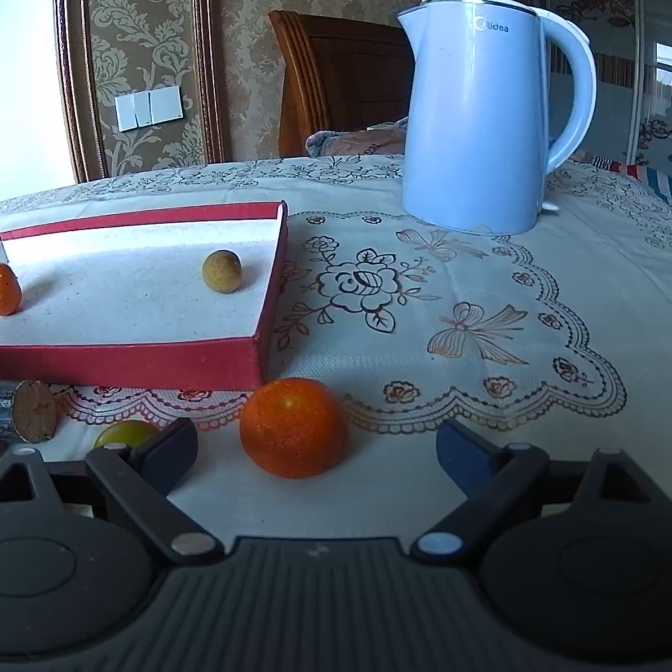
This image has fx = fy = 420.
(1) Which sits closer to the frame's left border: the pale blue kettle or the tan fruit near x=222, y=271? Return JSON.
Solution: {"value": "the tan fruit"}
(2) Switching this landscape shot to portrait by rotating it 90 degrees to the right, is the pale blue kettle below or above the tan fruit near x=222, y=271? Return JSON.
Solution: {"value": "below"}
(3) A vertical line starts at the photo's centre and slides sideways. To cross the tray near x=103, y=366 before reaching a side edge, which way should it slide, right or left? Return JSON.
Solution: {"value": "left"}
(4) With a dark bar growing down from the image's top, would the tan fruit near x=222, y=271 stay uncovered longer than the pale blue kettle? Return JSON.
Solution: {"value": "yes"}
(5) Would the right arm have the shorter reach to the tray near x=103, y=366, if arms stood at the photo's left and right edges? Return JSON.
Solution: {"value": "no"}
